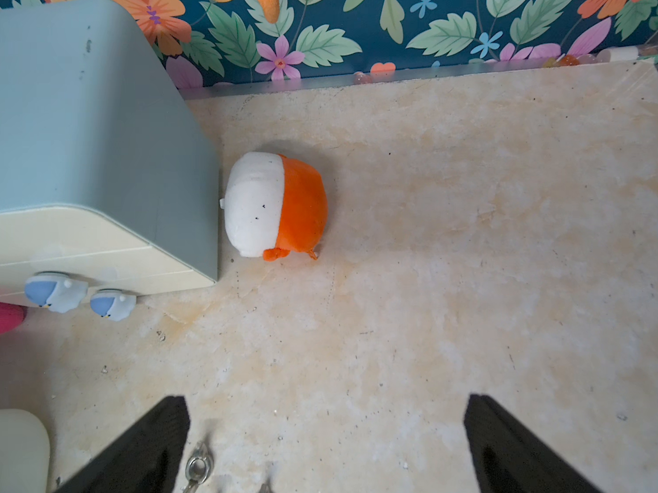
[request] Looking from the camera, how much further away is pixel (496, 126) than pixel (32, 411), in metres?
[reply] 0.096
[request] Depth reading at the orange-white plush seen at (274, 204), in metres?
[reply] 0.242
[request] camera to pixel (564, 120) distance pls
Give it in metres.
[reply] 0.348
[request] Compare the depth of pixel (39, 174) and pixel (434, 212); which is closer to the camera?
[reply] pixel (39, 174)
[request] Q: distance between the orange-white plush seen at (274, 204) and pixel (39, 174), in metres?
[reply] 0.143
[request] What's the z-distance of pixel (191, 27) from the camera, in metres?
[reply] 0.314
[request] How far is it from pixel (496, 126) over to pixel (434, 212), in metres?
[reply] 0.128
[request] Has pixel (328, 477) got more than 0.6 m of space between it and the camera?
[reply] no
